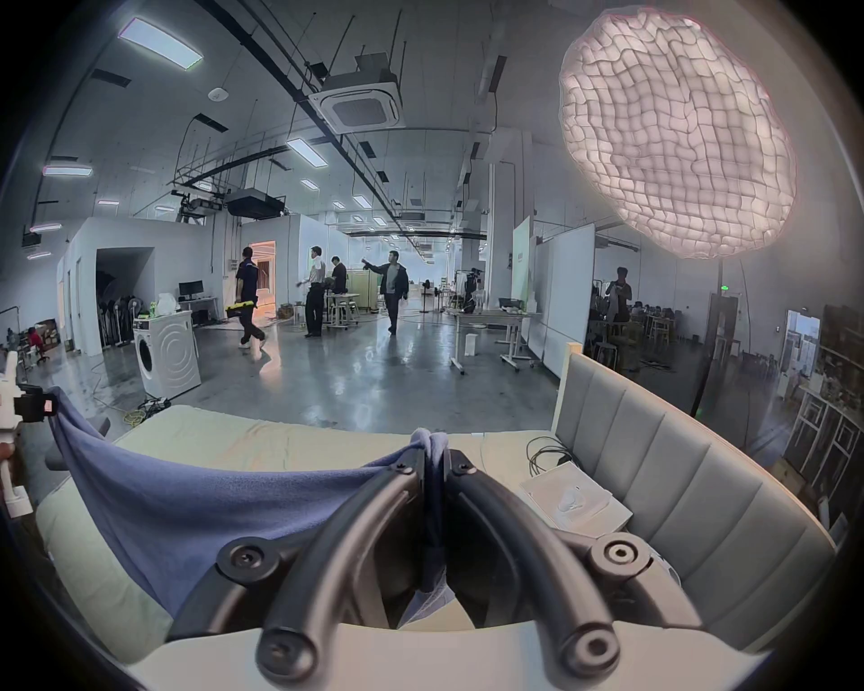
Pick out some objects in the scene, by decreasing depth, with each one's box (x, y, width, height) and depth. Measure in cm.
1. white table: [324, 292, 36, 37]; 572.3 cm
2. ceiling air conditioner: [224, 188, 62, 32]; 491.7 cm
3. white table: [448, 310, 85, 65]; 300.4 cm
4. white partition board: [528, 224, 66, 153]; 276.9 cm
5. white box: [521, 462, 111, 76]; 51.0 cm

